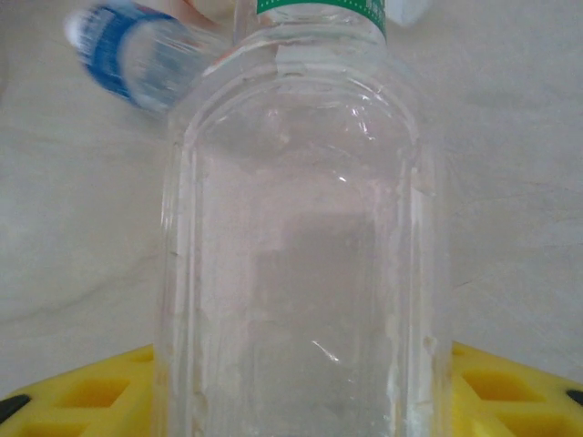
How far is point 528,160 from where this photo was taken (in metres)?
0.193

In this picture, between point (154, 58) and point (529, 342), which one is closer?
point (529, 342)

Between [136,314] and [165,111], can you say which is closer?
[136,314]

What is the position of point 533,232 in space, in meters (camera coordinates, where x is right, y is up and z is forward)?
(0.126, -0.007, 0.181)

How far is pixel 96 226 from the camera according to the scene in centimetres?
25.5

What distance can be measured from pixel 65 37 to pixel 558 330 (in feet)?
1.422

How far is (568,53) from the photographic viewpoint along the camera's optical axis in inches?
8.05

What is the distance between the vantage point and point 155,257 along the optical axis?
23.5 centimetres

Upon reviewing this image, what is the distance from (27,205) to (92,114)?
88 mm

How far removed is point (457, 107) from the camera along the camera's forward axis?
0.212m

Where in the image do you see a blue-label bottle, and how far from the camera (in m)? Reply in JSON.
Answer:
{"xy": [127, 55], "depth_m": 0.218}

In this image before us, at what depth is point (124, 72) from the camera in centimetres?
22.4

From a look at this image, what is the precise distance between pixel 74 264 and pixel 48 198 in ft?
0.210

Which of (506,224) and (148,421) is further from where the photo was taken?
(506,224)

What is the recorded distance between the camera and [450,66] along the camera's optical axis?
22.1cm

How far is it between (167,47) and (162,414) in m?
0.215

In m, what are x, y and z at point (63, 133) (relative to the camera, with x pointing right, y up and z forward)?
(-0.184, 0.071, 0.292)

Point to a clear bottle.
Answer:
(301, 228)

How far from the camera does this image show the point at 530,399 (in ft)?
0.203
